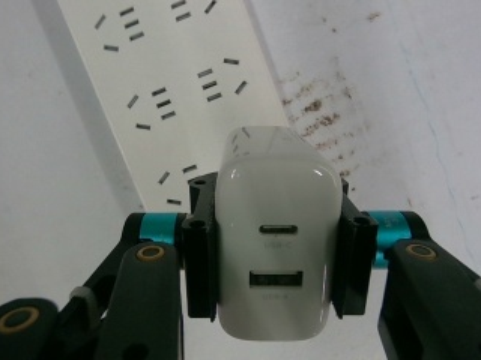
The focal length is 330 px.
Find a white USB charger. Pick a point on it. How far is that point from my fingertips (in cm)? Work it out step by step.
Where the fingertips would meet: pixel (256, 198), depth ≈ 11.2 cm
White USB charger: pixel (278, 251), depth ≈ 8.3 cm
Ahead = object depth − fingertip depth = 8.3 − 11.2 = -2.9 cm
Right of the fingertips ≈ 0.3 cm
Down from the fingertips ≈ 1.2 cm
Distance = √(ahead² + right² + down²) = √((-2.9)² + 0.3² + 1.2²) = 3.2 cm
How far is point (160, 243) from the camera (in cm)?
7.5
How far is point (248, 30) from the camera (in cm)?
16.0
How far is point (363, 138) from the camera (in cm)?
19.3
